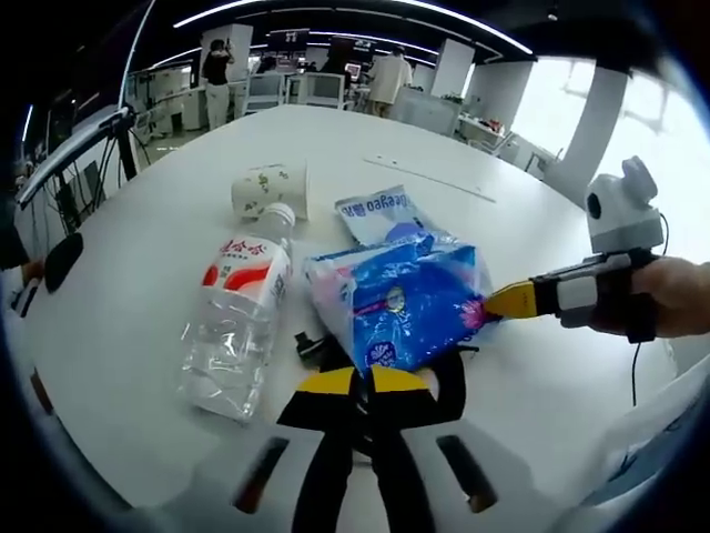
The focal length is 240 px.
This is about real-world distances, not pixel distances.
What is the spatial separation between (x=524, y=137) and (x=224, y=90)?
15.331 ft

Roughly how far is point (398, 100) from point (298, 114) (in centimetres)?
98.3

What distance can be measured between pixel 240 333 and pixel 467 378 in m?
0.168

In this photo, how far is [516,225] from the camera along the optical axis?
381 mm

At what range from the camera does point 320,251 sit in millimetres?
228

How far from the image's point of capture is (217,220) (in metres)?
0.232

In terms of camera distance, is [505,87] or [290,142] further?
[505,87]

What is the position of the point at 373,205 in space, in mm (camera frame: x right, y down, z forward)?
(13, -70, 277)

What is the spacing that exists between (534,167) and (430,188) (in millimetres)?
3014

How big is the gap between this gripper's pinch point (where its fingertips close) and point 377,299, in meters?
0.042

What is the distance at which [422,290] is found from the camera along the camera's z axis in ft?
0.553

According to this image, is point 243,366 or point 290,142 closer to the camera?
point 243,366

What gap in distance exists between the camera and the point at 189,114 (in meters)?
2.491

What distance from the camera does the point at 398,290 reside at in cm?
16.2

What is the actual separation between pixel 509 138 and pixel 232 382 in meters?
3.130

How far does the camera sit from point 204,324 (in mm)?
109

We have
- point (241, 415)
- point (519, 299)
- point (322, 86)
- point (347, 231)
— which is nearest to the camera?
point (241, 415)

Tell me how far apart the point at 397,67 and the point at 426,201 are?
2.543 metres

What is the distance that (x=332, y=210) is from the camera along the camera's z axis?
281 millimetres

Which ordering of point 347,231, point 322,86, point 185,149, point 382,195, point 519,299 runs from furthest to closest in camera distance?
1. point 322,86
2. point 185,149
3. point 382,195
4. point 347,231
5. point 519,299

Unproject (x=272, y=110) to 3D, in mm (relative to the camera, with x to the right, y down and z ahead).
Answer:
(-348, -590, 713)

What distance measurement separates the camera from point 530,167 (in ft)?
7.551

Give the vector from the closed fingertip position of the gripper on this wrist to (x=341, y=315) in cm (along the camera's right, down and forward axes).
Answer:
(-1.0, -2.0, 1.2)

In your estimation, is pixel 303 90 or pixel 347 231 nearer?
pixel 347 231

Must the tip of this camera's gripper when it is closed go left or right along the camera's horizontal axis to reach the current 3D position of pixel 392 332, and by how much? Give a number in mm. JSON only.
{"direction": "right", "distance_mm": 22}

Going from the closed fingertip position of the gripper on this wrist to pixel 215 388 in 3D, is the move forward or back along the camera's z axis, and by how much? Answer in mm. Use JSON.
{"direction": "back", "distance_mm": 21}

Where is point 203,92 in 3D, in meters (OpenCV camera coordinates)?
(-2.563, -2.752, 2.324)
